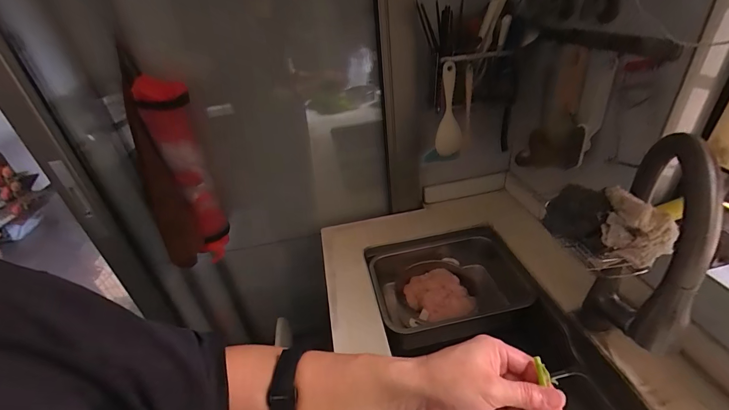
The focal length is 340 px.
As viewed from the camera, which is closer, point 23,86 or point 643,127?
point 643,127

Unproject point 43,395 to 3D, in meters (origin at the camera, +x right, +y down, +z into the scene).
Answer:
(-0.166, 0.098, 0.174)

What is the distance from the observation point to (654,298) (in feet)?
1.204

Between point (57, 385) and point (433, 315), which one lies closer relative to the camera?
point (57, 385)

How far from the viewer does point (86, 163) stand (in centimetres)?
75.3

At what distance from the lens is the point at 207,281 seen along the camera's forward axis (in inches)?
41.65

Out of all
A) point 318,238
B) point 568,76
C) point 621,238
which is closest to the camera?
point 621,238

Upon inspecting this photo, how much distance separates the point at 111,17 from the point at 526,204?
1.111 m

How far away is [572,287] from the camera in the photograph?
106.4cm

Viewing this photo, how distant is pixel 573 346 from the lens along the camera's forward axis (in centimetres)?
65.1

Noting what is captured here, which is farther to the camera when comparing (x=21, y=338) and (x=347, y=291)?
(x=347, y=291)

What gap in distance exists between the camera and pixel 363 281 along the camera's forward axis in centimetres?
80.7

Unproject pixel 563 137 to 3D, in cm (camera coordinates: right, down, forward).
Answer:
(49.4, -16.8, 83.5)

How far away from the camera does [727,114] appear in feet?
1.666

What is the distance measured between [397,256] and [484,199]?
36.3cm

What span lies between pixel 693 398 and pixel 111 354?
732mm

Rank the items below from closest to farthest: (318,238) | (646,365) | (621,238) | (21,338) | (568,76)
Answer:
(21,338) < (621,238) < (646,365) < (568,76) < (318,238)

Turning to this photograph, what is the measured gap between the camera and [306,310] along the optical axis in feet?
3.682

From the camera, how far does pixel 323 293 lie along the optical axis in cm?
110.5

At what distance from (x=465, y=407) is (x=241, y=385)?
0.698 ft

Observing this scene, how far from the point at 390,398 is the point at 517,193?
0.869 metres

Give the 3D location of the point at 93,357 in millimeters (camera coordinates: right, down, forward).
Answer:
(-168, 94, 209)
